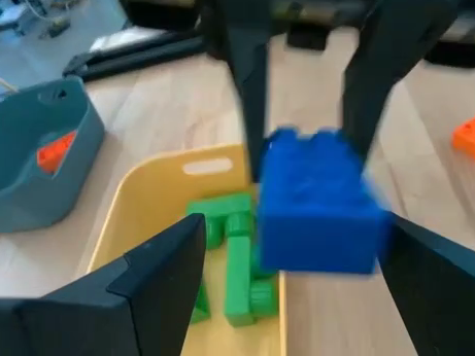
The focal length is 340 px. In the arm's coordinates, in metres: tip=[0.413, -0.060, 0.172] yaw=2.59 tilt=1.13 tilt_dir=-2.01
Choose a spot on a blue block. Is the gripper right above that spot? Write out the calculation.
Blue block: pixel (323, 218)
Going straight down, the gripper lands at: (293, 232)
Error right in the picture ≈ 0.010 m
Error up in the picture ≈ -0.009 m, ignoring height (the point only appears above the landing spot because of the viewpoint)
Picture right, in the arm's axes = (cos(yaw), sin(yaw)) = (cos(2.59), sin(2.59)) = (-0.852, 0.524)
Picture up, in the arm's axes = (-sin(yaw), cos(yaw)) = (-0.524, -0.852)
Move = error right × picture right + error up × picture up = 0.010 × (-0.852, 0.524) + (-0.009) × (-0.524, -0.852) = (-0.004, 0.013) m
New position = tip + move = (0.413, -0.060) + (-0.004, 0.013) = (0.409, -0.047) m
Length of the move = √((-0.004)² + 0.013²) = 0.014 m
Lined up (within 0.02 m)? 0.014 < 0.02, so yes
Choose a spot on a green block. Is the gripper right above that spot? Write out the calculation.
Green block: pixel (240, 316)
Going straight down, the gripper lands at: (293, 232)
Error right in the picture ≈ -0.065 m
Error up in the picture ≈ 0.034 m, ignoring height (the point only appears below the landing spot because of the viewpoint)
Picture right, in the arm's axes = (cos(yaw), sin(yaw)) = (cos(2.59), sin(2.59)) = (-0.852, 0.524)
Picture up, in the arm's axes = (-sin(yaw), cos(yaw)) = (-0.524, -0.852)
Move = error right × picture right + error up × picture up = -0.065 × (-0.852, 0.524) + 0.034 × (-0.524, -0.852) = (0.038, -0.063) m
New position = tip + move = (0.413, -0.060) + (0.038, -0.063) = (0.451, -0.123) m
Length of the move = √(0.038² + (-0.063)²) = 0.074 m
Lined up (within 0.02 m)? 0.074 ≥ 0.02, so no
